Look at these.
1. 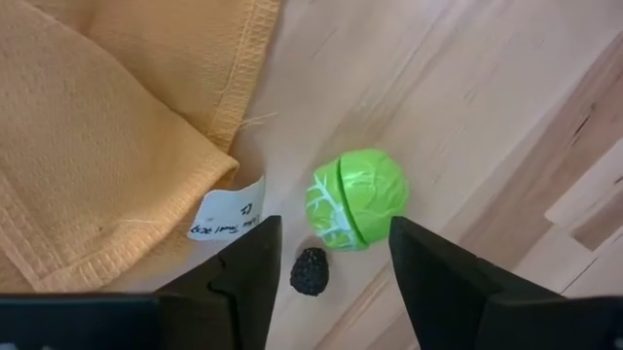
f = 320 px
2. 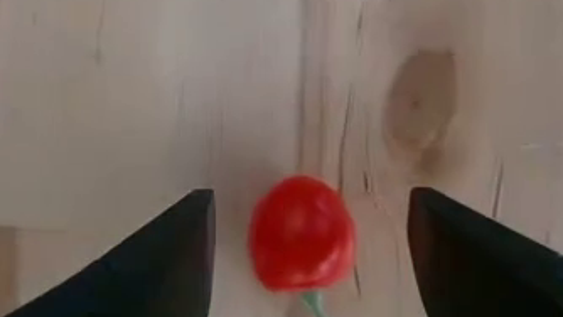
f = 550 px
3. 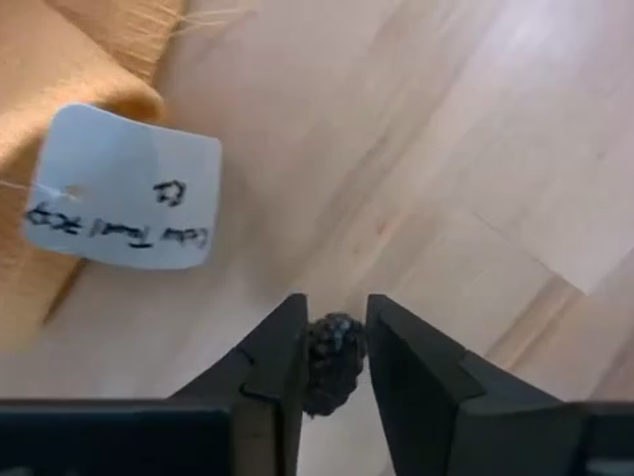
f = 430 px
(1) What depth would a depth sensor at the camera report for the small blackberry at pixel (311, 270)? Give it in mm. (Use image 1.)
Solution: 182
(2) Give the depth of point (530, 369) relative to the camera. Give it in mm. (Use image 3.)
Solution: 123
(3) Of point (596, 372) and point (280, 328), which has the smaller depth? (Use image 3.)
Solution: point (280, 328)
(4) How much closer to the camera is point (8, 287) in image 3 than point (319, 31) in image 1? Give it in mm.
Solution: 47
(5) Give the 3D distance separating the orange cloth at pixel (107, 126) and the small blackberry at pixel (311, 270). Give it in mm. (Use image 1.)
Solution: 124
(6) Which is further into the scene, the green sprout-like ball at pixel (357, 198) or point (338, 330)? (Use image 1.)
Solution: point (338, 330)
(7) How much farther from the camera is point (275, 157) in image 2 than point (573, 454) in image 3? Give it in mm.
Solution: 95
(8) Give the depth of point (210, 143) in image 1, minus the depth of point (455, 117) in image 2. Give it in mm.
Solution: 34
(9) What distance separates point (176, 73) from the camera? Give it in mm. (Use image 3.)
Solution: 114
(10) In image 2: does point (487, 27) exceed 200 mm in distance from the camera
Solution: No.
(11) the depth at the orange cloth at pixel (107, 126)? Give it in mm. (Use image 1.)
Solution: 127
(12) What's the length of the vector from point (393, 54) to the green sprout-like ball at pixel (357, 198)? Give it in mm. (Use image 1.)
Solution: 77
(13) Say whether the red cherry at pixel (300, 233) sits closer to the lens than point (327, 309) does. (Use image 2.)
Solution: Yes.
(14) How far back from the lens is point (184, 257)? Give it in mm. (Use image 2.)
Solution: 82
